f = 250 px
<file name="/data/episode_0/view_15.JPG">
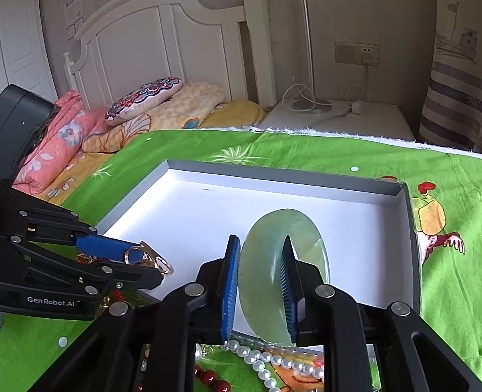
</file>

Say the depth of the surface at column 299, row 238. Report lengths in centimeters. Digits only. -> 11.6
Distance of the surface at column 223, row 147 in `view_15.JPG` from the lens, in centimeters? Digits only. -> 38.3
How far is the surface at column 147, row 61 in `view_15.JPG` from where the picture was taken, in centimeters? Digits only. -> 109.1
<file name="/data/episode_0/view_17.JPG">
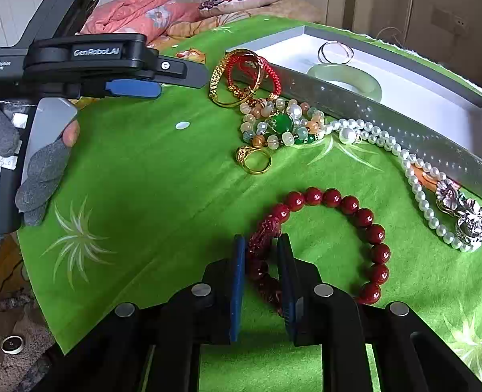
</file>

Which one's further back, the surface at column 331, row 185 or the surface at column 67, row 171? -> surface at column 67, row 171
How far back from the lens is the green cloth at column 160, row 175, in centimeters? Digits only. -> 17.2
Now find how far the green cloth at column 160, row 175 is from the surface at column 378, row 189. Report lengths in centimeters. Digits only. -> 15.2
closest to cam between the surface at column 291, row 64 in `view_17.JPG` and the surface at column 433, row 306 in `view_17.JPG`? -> surface at column 433, row 306 in `view_17.JPG`
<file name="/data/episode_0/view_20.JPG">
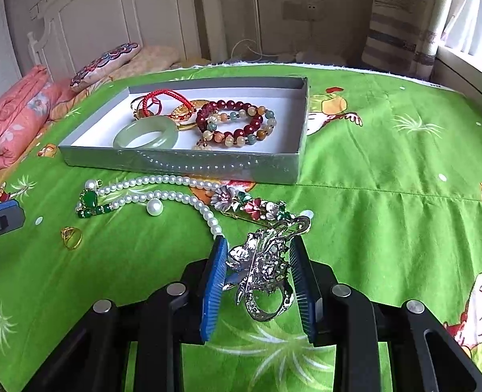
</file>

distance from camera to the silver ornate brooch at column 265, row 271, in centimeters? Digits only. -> 11.4
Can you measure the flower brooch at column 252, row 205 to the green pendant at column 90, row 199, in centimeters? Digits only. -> 15.5
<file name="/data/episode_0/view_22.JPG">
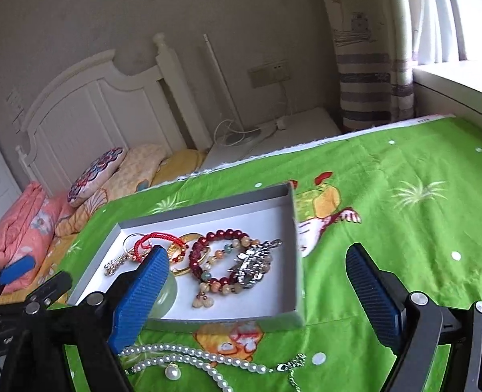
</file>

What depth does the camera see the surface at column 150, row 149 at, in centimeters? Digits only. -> 110.0
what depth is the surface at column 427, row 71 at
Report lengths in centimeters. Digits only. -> 37.0
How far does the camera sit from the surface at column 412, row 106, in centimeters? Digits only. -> 43.5
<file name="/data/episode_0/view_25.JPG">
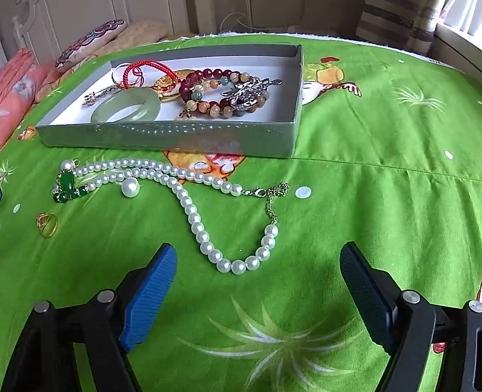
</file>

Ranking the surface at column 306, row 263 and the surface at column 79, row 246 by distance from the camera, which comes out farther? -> surface at column 79, row 246
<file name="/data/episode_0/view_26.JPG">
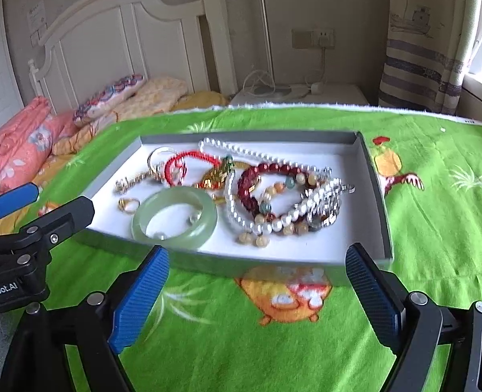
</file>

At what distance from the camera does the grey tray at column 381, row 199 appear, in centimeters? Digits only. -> 16.1
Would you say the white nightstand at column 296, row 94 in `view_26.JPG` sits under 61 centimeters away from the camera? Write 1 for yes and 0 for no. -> 0
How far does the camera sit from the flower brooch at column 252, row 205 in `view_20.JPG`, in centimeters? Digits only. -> 17.9
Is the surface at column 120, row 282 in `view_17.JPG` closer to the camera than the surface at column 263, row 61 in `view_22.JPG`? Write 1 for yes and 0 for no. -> 1
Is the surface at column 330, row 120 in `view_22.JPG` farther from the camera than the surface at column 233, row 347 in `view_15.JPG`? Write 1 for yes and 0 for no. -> 1
